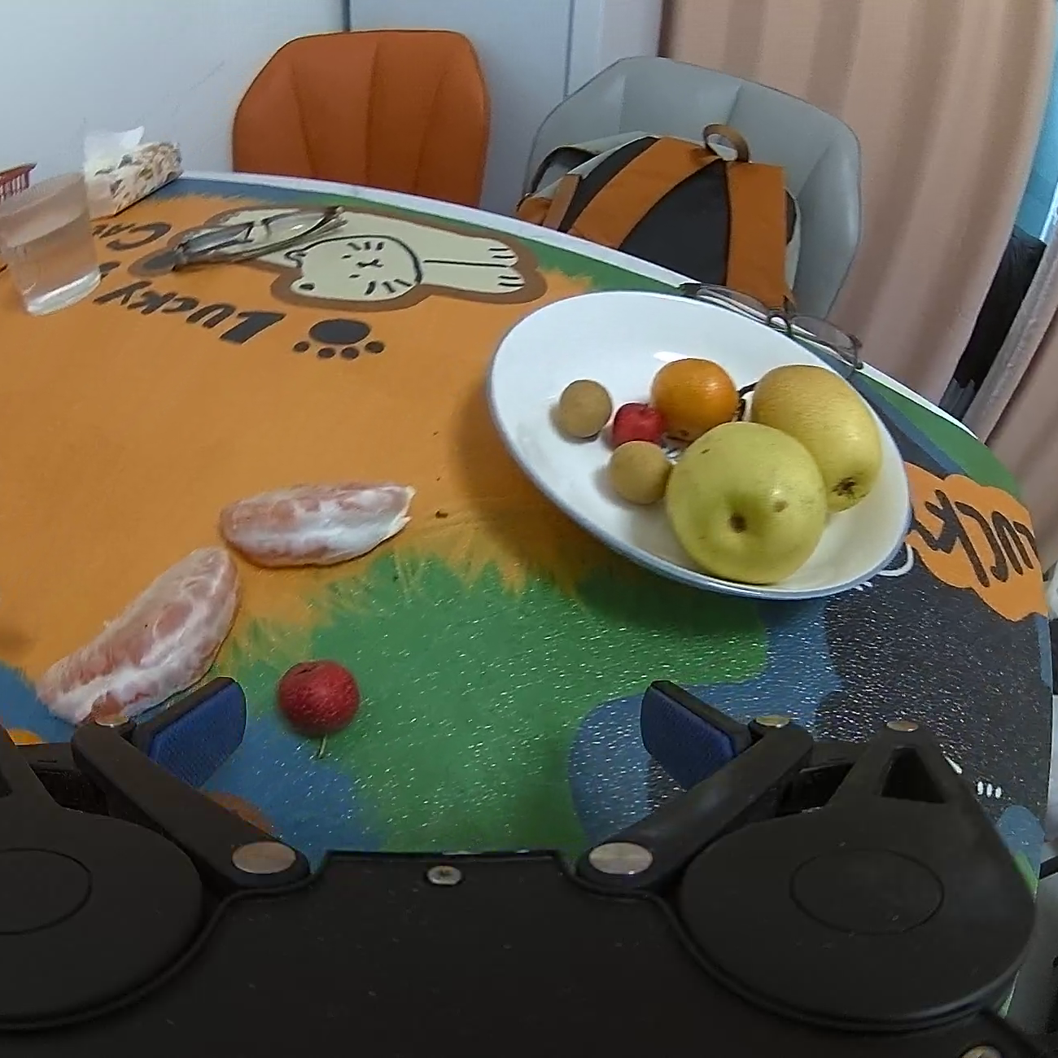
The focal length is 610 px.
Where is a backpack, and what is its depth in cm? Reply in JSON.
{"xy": [671, 203], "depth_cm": 58.6}
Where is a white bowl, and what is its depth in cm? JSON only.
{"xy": [557, 343], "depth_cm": 28.7}
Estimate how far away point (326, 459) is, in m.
0.272
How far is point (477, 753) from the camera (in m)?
0.187
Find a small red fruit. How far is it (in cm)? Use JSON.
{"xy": [319, 695], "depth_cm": 17.4}
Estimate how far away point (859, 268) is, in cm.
106.0
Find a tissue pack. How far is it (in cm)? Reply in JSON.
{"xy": [129, 163], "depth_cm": 52.4}
